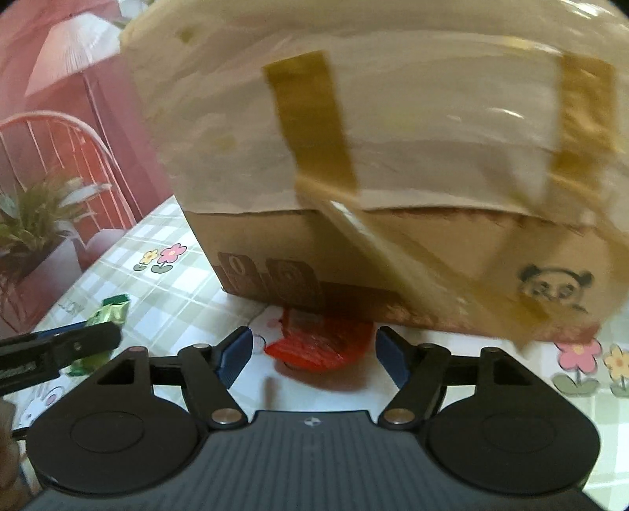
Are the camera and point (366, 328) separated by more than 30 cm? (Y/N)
N
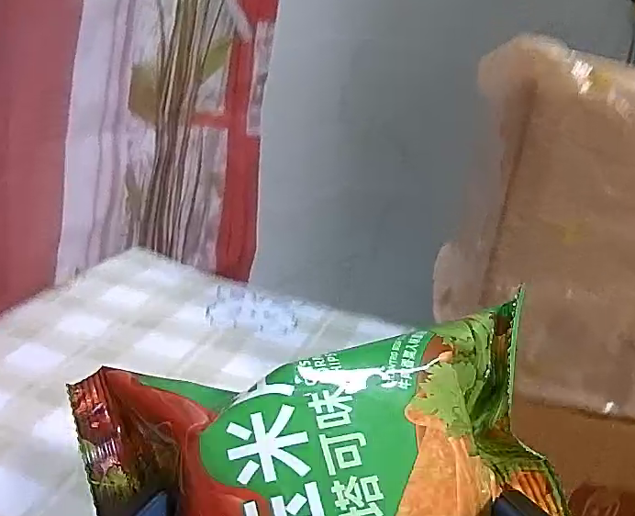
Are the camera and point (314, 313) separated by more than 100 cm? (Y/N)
N
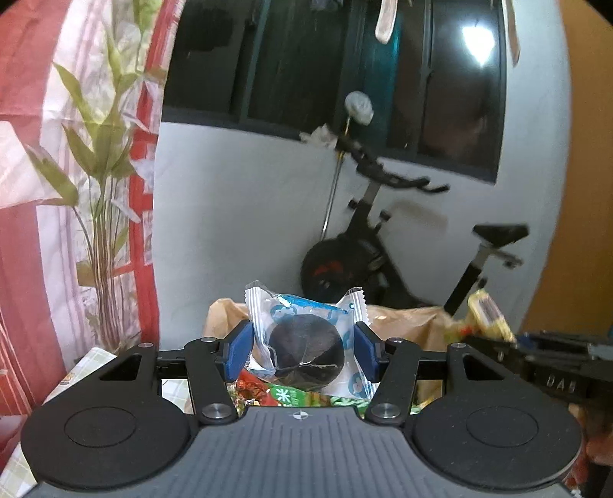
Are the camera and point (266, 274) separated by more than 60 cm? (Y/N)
Y
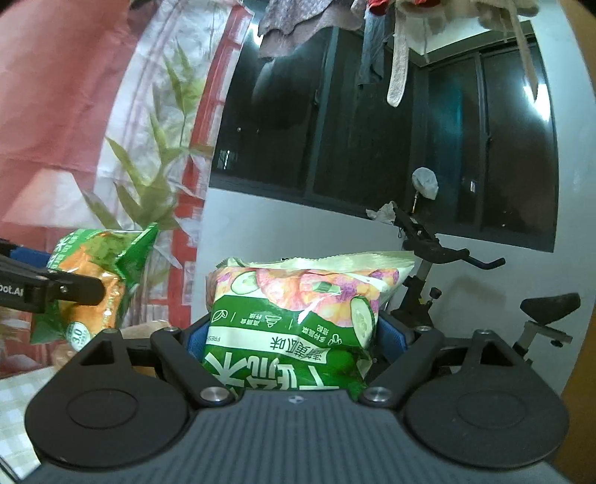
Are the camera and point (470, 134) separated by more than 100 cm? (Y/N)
Y
